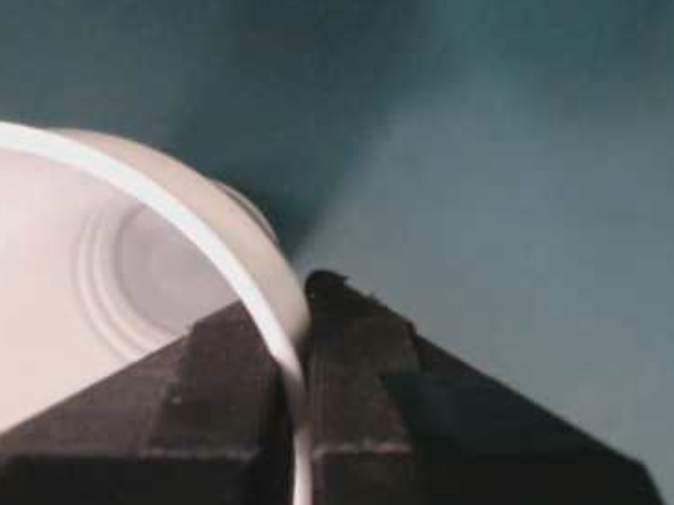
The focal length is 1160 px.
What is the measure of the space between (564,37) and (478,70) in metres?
0.015

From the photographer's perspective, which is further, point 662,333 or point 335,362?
point 662,333

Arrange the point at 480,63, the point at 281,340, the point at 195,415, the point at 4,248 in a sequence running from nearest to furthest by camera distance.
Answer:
1. the point at 195,415
2. the point at 281,340
3. the point at 4,248
4. the point at 480,63

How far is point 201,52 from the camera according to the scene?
0.627 feet

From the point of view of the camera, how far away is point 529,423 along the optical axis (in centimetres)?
7.8

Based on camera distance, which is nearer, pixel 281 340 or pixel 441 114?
pixel 281 340

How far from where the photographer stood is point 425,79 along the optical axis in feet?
0.624

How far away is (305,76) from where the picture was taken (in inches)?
7.53

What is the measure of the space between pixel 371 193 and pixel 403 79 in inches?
0.79

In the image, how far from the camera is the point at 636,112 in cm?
19.0

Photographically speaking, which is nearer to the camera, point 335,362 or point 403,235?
point 335,362

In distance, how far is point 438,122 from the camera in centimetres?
19.2

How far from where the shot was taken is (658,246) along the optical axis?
19.6cm

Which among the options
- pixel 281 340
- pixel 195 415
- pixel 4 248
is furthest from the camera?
pixel 4 248

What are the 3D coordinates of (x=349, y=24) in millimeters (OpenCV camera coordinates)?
(2, -37, 188)

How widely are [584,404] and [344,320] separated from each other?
10.9cm

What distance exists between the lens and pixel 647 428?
20.6 cm

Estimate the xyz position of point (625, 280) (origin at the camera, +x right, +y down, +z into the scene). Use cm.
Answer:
(5.0, 0.5, 19.9)

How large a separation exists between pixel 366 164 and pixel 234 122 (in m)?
0.023

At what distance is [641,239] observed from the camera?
7.73 inches

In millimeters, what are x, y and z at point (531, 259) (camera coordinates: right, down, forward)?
(34, 1, 199)

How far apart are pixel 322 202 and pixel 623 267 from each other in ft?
0.174

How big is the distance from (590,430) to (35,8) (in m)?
0.121
